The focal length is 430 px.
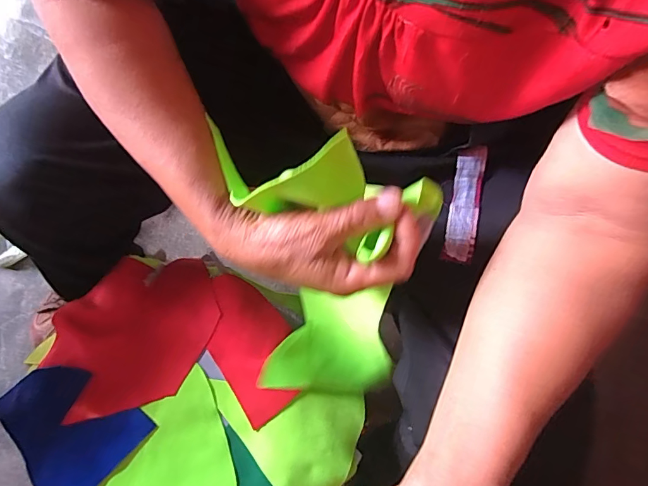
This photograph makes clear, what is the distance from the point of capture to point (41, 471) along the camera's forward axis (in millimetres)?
360

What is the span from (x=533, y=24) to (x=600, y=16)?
0.029 metres

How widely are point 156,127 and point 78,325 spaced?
0.237m

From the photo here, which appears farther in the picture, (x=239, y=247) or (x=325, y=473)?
(x=325, y=473)

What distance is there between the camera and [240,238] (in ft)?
0.940

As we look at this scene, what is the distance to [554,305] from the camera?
26.9cm

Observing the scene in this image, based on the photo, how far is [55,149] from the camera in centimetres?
31.2

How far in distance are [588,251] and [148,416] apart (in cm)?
37.3

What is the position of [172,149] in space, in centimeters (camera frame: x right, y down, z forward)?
(-10.3, -6.2, 28.7)

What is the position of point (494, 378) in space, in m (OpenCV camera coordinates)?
(0.101, 0.083, 0.266)

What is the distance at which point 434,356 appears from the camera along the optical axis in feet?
1.113

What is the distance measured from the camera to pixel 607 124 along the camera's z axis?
0.806 ft

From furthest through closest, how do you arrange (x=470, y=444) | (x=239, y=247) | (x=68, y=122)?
(x=68, y=122), (x=239, y=247), (x=470, y=444)

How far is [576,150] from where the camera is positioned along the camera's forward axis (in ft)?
0.905

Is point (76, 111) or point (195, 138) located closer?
point (195, 138)

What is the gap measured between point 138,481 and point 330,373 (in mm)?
211

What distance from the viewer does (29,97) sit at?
315 mm

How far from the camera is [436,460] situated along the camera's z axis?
258 mm

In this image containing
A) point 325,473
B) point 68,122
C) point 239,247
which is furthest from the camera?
point 325,473

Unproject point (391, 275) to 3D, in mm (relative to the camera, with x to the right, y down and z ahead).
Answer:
(42, 23, 287)

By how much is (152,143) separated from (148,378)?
22.7cm

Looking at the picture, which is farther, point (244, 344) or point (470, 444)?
point (244, 344)

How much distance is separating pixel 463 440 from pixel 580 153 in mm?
179
